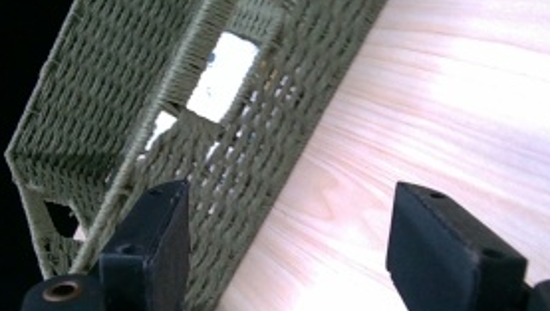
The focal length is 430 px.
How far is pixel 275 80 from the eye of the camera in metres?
0.284

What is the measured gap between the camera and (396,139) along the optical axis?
27.2 centimetres

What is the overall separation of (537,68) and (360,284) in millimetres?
148

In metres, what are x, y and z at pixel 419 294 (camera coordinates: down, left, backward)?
(0.029, -0.030, -0.089)

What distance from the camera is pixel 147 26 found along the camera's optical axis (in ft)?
1.556

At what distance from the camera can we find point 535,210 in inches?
8.25

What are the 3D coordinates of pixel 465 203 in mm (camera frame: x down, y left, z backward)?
(25, -99, -231)

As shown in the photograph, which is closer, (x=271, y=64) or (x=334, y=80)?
(x=271, y=64)

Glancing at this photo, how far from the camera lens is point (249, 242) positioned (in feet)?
1.056

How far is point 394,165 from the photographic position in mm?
266

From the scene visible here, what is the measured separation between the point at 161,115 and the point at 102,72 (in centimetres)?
25.3

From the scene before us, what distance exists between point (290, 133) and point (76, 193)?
258mm

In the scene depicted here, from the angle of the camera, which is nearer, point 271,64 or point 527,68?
point 527,68

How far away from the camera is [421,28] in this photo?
0.935 feet

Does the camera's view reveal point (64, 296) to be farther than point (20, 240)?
No

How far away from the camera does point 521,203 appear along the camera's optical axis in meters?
0.214

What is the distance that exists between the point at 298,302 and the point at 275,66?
0.154 metres
